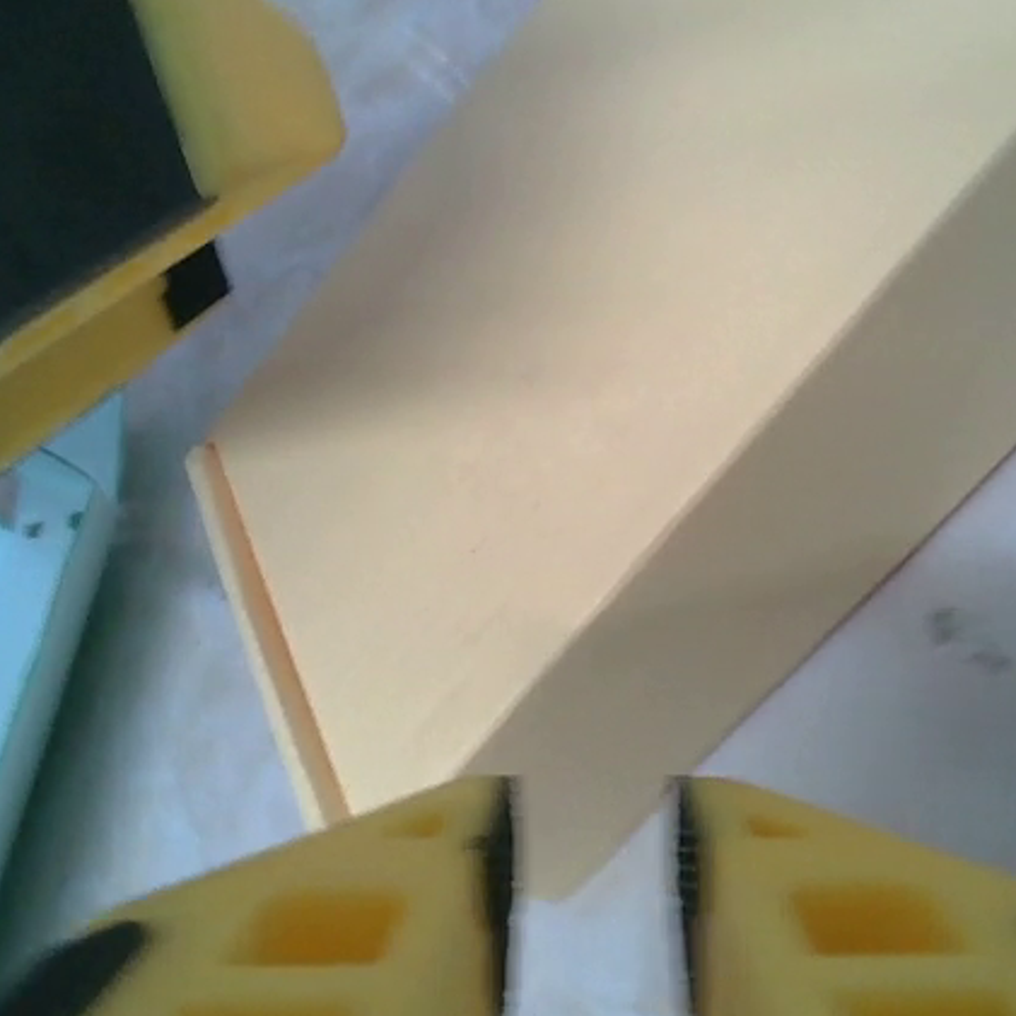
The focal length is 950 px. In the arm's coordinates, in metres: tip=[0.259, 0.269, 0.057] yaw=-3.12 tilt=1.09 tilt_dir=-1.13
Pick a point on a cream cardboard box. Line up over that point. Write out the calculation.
Cream cardboard box: at (828, 160)
Spot straight below the gripper: (813, 862)
Error right in the image ≈ 0.032 m
Error up in the image ≈ 0.072 m
Image right, in the arm's axes = (cos(yaw), sin(yaw)) = (cos(-3.12), sin(-3.12)) = (-1.000, -0.022)
Image up, in the arm's axes = (-sin(yaw), cos(yaw)) = (0.022, -1.000)
Move = error right * image right + error up * image up = 0.032 * (-1.000, -0.022) + 0.072 * (0.022, -1.000) = (-0.030, -0.073) m
Goal = tip + move = (0.259, 0.269) + (-0.030, -0.073) = (0.229, 0.196) m
Distance to move = sqrt((-0.030)^2 + (-0.073)^2) = 0.079 m
Lined up before the move (within 0.02 m)? 0.079 >= 0.02, so no
